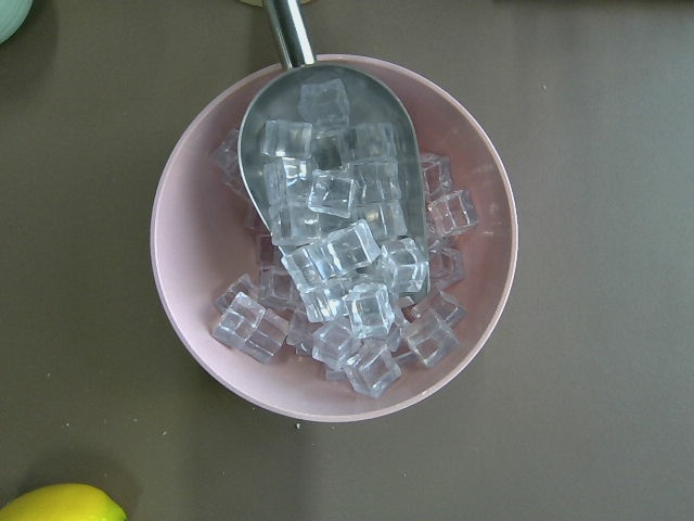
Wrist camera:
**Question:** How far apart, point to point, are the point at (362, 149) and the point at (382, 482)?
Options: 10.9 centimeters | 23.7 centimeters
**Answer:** 23.7 centimeters

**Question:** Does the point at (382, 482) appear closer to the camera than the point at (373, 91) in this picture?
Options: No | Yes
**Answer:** No

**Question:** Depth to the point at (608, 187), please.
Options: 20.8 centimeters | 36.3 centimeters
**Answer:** 36.3 centimeters

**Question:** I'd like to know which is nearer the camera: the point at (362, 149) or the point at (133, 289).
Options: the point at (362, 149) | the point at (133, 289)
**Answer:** the point at (362, 149)

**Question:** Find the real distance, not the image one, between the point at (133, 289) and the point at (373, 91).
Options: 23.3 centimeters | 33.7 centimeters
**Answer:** 23.3 centimeters

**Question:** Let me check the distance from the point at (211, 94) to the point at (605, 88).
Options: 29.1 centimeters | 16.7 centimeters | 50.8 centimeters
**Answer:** 29.1 centimeters

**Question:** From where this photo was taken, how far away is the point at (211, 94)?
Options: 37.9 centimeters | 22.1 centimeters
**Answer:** 37.9 centimeters

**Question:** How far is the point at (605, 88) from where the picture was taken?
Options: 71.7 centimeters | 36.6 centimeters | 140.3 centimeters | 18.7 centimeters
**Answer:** 36.6 centimeters

